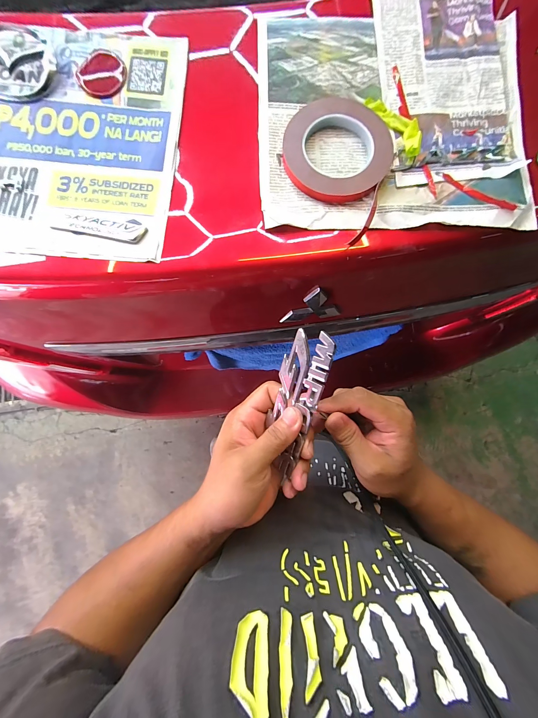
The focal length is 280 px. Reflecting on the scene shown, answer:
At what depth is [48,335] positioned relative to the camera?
94.8cm

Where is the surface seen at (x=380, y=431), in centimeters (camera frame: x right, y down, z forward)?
(10.3, 6.7, 25.8)

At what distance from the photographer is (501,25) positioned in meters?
0.355

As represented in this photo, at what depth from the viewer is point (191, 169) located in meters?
0.329

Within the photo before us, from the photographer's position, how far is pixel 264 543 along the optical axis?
27.9 centimetres

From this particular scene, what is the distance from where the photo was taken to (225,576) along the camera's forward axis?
25.0 centimetres

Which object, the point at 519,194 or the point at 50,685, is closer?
the point at 50,685

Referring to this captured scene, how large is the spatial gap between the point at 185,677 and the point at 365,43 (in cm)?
63.6

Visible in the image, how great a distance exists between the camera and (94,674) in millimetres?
227

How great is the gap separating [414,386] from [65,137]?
1532 mm

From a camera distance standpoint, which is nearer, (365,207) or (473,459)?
(365,207)

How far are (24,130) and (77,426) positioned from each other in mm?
1403

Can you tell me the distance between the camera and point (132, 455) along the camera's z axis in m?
1.362

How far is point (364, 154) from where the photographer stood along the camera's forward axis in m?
0.334

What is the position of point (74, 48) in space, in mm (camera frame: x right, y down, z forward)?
(-238, -380, 343)

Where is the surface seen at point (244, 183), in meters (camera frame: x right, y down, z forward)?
(-0.029, -0.205, 0.327)

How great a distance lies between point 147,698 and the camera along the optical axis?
0.553 feet

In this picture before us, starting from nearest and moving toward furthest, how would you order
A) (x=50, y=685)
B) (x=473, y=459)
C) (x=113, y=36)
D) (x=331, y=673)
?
(x=331, y=673), (x=50, y=685), (x=113, y=36), (x=473, y=459)

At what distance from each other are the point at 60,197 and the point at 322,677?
494 millimetres

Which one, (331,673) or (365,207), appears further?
(365,207)

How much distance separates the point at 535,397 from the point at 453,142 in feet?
5.239

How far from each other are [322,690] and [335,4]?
665mm

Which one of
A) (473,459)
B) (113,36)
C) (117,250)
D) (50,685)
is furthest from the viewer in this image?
(473,459)
